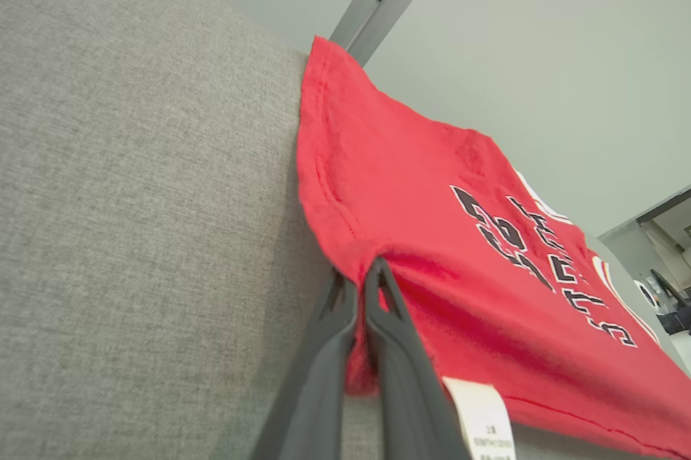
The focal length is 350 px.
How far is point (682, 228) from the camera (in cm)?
371.6
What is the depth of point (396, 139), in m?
0.268
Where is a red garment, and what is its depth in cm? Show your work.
Pixel: (419, 200)
Endpoints: (302, 90), (660, 456)
Span in pixels = √((660 - 302)² + (456 - 90)²) = 512 px
True span ≈ 32.0 cm
Distance from the camera = focal length · true span / span in pixels = 350 · 32.0 / 512 = 21.9 cm
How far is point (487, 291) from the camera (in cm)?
15.3
